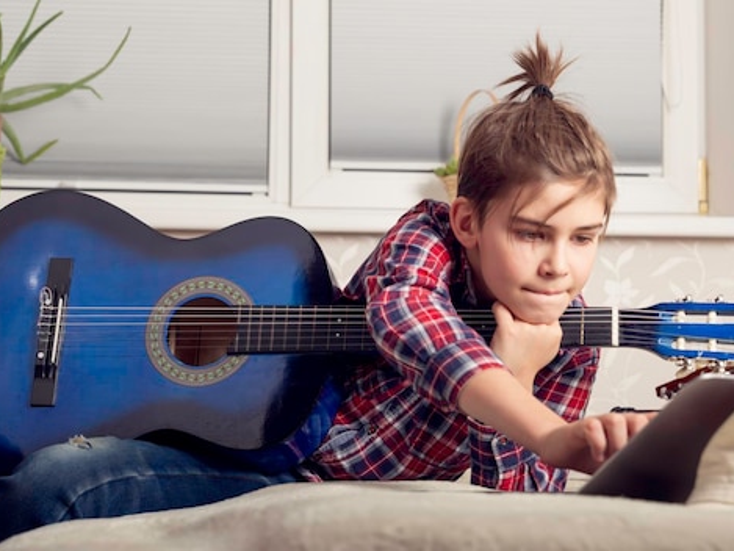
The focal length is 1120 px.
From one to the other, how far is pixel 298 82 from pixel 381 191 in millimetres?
270

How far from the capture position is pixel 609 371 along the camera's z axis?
211 centimetres

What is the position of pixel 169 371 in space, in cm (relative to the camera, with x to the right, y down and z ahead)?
(-26, 13, 146)

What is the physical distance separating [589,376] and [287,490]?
24.6 inches

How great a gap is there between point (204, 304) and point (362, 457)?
31 centimetres

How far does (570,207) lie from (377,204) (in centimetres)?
99

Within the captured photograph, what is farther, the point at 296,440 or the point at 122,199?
the point at 122,199

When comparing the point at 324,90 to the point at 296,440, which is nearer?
the point at 296,440

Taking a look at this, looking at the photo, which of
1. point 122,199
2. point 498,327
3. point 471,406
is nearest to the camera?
point 471,406

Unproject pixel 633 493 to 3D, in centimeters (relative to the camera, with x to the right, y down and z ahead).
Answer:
(15, 12, 63)

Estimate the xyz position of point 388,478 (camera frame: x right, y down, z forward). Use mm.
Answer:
(28, 257, 1417)

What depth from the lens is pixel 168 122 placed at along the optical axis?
2.23 meters

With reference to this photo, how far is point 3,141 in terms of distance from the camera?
220 centimetres

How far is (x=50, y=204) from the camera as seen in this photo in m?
1.55

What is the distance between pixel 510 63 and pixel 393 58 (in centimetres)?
24

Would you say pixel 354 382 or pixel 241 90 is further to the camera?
pixel 241 90

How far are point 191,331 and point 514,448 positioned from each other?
476 mm

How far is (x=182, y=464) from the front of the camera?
136cm

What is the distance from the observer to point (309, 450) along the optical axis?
1.43 metres

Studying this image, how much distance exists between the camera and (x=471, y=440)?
1311 mm

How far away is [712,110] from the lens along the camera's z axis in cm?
228

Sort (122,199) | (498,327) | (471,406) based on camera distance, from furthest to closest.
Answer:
(122,199), (498,327), (471,406)

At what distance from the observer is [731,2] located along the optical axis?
2.21 meters
